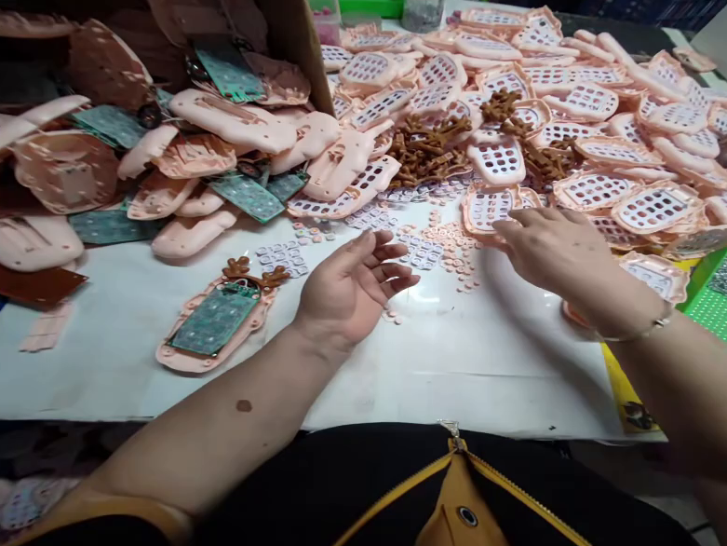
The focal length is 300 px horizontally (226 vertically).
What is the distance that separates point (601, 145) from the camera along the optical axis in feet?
1.100

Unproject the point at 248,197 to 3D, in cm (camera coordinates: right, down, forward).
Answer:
(-11.9, -10.6, 32.7)

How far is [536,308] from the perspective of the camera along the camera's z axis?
0.308 m

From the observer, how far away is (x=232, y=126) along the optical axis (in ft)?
0.967

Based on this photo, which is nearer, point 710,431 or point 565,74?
point 710,431

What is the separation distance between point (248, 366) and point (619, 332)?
27.9cm

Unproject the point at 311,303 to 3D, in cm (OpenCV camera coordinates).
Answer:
(-3.4, 2.7, 21.8)

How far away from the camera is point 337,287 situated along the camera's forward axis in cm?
21.6

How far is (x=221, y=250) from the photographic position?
1.134 feet

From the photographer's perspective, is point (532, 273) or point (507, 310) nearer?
point (532, 273)

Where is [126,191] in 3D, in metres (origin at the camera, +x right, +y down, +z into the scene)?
(-0.244, -0.115, 0.342)

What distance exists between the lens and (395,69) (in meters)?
0.353

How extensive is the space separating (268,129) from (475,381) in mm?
388

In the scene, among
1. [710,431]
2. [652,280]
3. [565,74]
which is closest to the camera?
[710,431]

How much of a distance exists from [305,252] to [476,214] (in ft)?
0.693

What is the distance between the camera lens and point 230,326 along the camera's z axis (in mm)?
294

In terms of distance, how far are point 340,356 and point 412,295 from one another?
0.115 meters

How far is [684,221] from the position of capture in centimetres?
29.5

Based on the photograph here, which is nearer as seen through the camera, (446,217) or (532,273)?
(532,273)

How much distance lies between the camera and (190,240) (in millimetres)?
321

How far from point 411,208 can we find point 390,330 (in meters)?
0.194

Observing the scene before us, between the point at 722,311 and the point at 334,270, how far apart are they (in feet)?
1.397

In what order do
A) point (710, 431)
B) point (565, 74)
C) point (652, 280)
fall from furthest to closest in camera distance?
point (565, 74) → point (652, 280) → point (710, 431)
